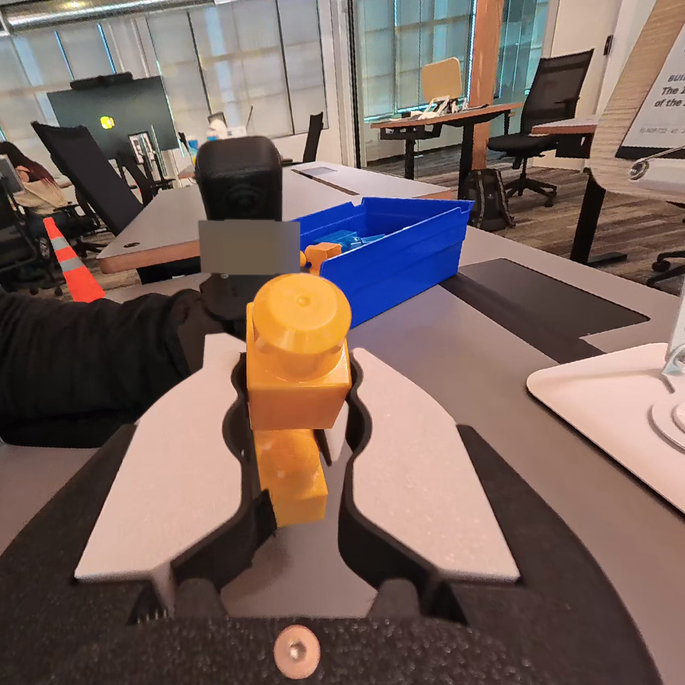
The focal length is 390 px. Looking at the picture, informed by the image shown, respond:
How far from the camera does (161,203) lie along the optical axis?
135.0cm

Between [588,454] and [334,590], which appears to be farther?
[588,454]

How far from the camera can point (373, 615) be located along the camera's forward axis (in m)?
0.054

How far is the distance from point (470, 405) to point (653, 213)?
12.371ft

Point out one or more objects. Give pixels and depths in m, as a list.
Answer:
- orange one-stud block (297, 359): 0.100 m

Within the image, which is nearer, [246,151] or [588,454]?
[246,151]

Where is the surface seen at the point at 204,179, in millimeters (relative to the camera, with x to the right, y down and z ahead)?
(-70, -79, 195)

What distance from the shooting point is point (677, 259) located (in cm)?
242.0

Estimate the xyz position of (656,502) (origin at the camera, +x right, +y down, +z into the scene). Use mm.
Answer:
(192, 102, 256)

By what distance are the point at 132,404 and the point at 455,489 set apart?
355 millimetres

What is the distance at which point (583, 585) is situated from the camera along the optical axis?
0.062m

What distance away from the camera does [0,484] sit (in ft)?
0.976

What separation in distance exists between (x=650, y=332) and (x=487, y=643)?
0.482m

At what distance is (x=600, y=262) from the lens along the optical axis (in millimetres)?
2520

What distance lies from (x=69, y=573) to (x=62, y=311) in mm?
371

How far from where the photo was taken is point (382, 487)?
7.6 centimetres

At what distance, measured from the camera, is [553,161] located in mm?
5381

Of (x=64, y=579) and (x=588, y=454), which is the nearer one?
(x=64, y=579)
